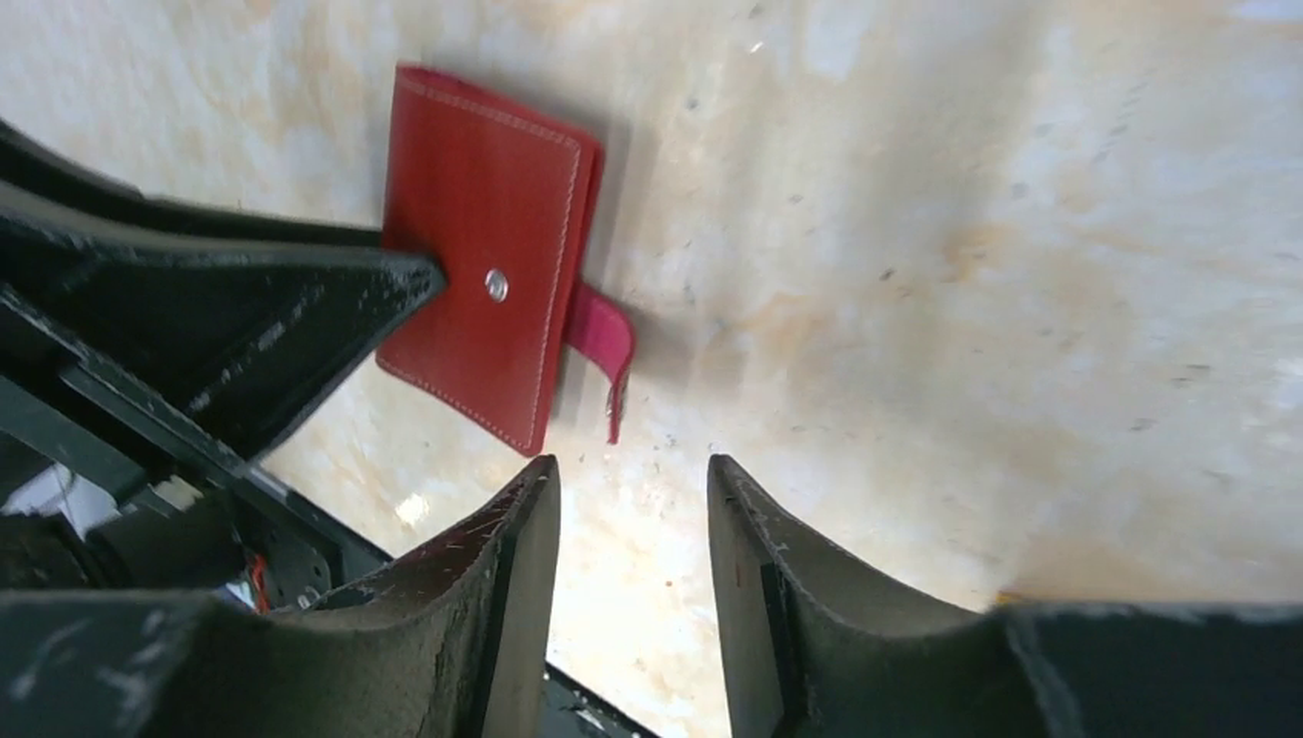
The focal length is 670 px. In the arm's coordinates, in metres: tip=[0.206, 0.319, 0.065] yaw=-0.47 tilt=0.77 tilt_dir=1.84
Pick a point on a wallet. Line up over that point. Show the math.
Wallet: at (495, 169)
Where the gripper would land: (733, 398)
Gap right in the picture ~ -0.066 m
Gap up in the picture ~ 0.062 m
Picture right, in the arm's axes = (cos(yaw), sin(yaw)) = (cos(-0.47), sin(-0.47)) = (0.892, -0.453)
Picture up, in the arm's axes = (-sin(yaw), cos(yaw)) = (0.453, 0.892)
Move = gap right * picture right + gap up * picture up = -0.066 * (0.892, -0.453) + 0.062 * (0.453, 0.892) = (-0.031, 0.085) m
Goal = tip + move = (0.206, 0.319) + (-0.031, 0.085) = (0.175, 0.404) m
Distance to move = sqrt((-0.031)**2 + 0.085**2) = 0.090 m
Lined up to begin with (within 0.02 m)? 0.090 >= 0.02, so no
